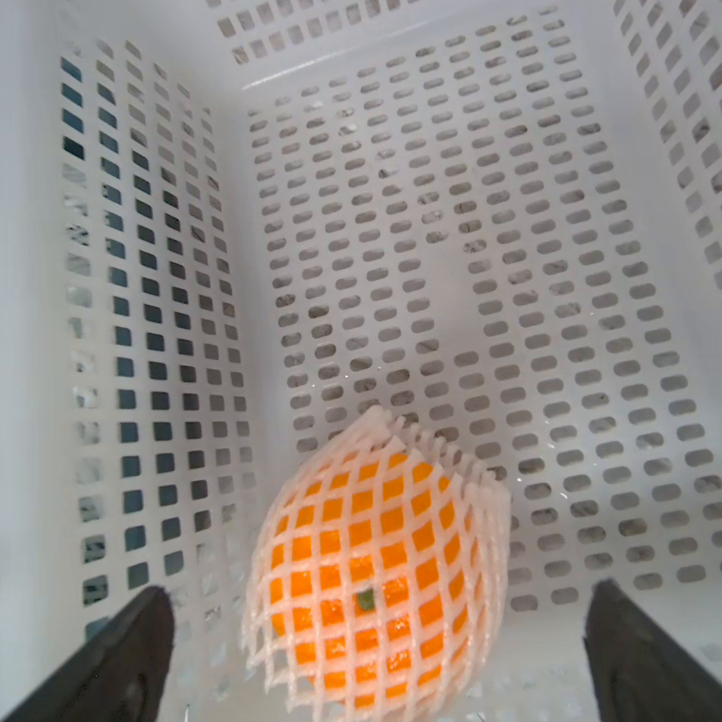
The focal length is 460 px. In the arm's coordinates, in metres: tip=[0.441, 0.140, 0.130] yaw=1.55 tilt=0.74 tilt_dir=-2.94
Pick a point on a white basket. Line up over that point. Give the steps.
White basket: pixel (621, 201)
Spot straight below the gripper: (410, 571)
Gap right in the image ≈ 0.088 m
Gap up in the image ≈ 0.138 m
Image right, in the arm's axes = (cos(yaw), sin(yaw)) = (cos(1.55), sin(1.55)) = (0.021, 1.000)
Image up, in the arm's axes = (-sin(yaw), cos(yaw)) = (-1.000, 0.021)
Move = gap right × image right + gap up × image up = 0.088 × (0.021, 1.000) + 0.138 × (-1.000, 0.021) = (-0.136, 0.091) m
Goal = tip + move = (0.441, 0.140) + (-0.136, 0.091) = (0.305, 0.231) m
Length of the move = √((-0.136)² + 0.091²) = 0.164 m
Already lined up (within 0.02 m)? 0.164 ≥ 0.02, so no
